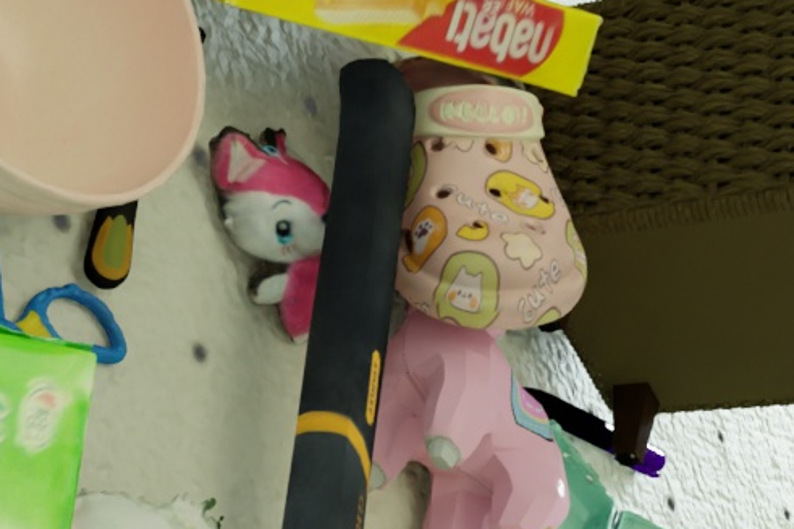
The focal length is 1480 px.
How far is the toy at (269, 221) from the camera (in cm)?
66.0
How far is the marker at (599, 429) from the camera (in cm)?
81.2
